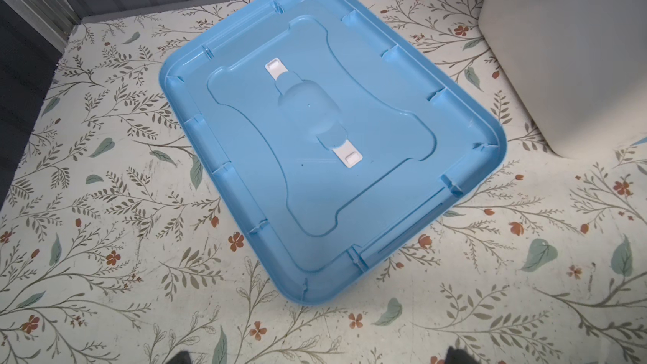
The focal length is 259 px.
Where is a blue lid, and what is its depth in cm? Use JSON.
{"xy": [309, 146], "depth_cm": 26.5}
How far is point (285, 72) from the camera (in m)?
0.300
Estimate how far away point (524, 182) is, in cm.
23.3
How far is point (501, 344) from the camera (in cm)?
19.7
